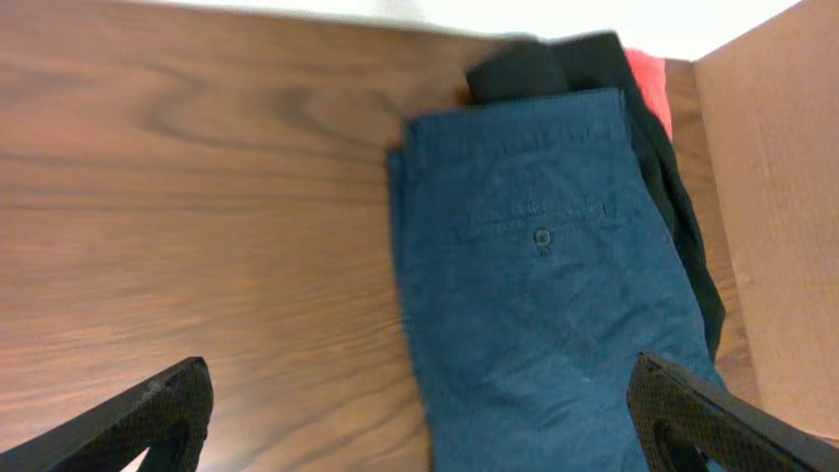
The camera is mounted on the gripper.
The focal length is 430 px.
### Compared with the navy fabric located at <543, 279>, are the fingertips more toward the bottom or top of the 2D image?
bottom

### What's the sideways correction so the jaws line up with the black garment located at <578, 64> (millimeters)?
143mm right

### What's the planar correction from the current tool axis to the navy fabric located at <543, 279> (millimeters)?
102mm right, 106mm down

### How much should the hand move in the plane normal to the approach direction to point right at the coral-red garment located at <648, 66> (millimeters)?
226mm right, 49mm up

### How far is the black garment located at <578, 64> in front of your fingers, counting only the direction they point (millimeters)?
336mm

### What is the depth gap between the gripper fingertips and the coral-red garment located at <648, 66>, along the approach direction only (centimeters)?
37.7cm

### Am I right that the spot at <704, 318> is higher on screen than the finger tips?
yes

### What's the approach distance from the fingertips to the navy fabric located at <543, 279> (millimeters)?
227mm

